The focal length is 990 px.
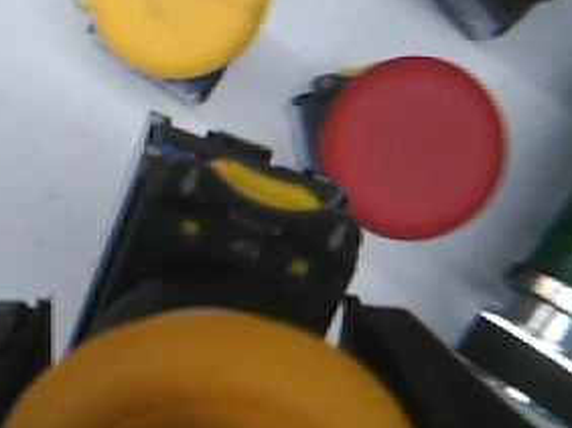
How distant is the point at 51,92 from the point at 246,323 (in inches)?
7.46

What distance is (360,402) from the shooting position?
9.2 cm

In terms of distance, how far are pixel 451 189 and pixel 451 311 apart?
3.44 inches

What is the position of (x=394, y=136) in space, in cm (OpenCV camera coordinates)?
(2.2, -1.6, 20.6)

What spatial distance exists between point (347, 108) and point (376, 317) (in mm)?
93

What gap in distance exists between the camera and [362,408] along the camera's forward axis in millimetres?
92

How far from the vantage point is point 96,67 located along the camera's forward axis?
0.889 ft

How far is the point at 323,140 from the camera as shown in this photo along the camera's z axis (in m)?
0.207

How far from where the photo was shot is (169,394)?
88mm

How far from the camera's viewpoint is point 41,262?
0.271m

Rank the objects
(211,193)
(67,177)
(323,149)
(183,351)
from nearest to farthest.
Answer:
(183,351), (211,193), (323,149), (67,177)

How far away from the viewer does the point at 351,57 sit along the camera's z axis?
0.281 m

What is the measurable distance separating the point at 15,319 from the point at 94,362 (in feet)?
0.089

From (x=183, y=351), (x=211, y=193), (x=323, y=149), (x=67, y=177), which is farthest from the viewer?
(x=67, y=177)

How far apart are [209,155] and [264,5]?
0.269ft

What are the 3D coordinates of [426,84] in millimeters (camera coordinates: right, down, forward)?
(29, -27, 206)

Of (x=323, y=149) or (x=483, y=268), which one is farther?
(x=483, y=268)

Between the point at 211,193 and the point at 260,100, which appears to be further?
the point at 260,100

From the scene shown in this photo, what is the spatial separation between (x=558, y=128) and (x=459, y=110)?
91 mm

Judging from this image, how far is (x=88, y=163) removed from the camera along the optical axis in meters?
0.272

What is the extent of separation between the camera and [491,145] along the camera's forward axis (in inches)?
8.24

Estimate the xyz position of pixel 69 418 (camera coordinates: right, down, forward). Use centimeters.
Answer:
(-1.9, 1.8, 8.8)
